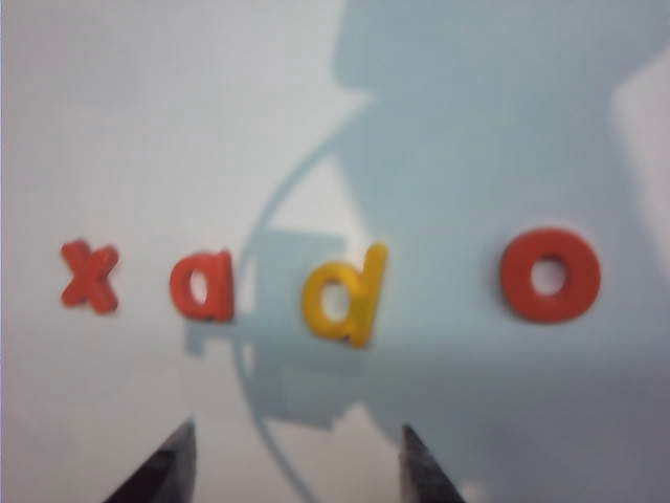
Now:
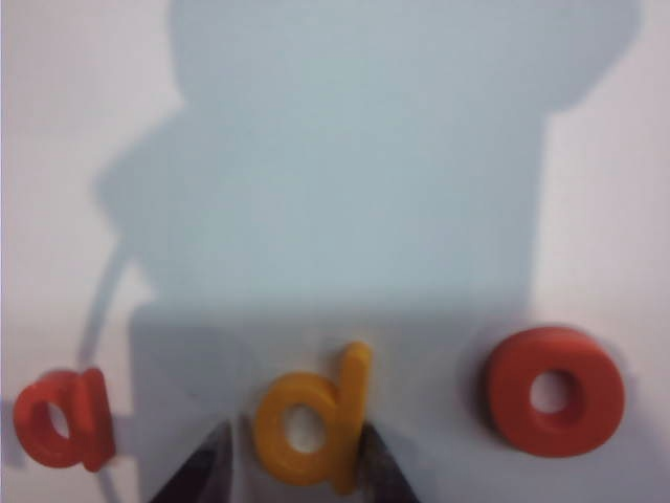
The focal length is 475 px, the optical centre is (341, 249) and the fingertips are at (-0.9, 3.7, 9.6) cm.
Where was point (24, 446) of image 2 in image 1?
[175, 300]
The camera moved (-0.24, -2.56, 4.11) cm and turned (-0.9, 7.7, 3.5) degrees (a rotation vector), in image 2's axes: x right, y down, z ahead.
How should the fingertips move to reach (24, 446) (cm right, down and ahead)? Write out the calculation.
Same point in image 1: (175, 300)
Lens distortion: small
Without the rotation = (175, 300) rotated by (0.9, -7.7, -3.5) degrees = (103, 308)
Shift in y = 308 - 446 = -138 px
Pixels from centre = 308 - 249 = 59 px
Depth = (focal length * move down - pixels from centre * move ahead) / shift = (475 * (-2.56) - 59 * 4.11) / (-138) = (-1216 - 242.49) / (-138) = -1458.49 / (-138) = 10.6 cm
Right of the camera = (x - centre x) * depth / focal length = (24 - 341) * 10.6 / 475 = -7.1 cm
Down from the camera = (y - centre y) * depth / focal length = (446 - 249) * 10.6 / 475 = 4.4 cm
Offset = (right, down, depth) - fingertips = (-7.1, 4.4, 10.6) - (-0.9, 3.7, 9.6) = (-6.2, 0.7, 1.0) cm
If I closed now, would that point be between the fingertips? no
